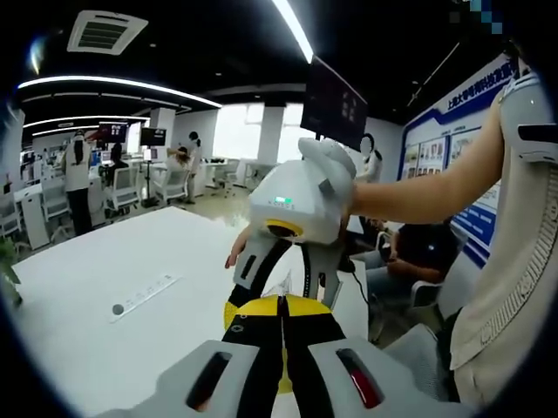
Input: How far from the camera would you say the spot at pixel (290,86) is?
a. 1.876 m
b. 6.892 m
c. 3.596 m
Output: c.
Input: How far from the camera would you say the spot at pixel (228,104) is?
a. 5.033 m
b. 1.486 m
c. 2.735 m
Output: a.
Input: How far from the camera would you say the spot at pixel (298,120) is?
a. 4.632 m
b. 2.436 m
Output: a.
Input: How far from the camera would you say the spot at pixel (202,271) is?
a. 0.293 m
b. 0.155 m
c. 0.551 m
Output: c.
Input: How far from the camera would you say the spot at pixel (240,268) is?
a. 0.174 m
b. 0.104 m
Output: a.
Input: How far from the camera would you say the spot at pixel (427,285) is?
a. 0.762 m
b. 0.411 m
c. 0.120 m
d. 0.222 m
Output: a.
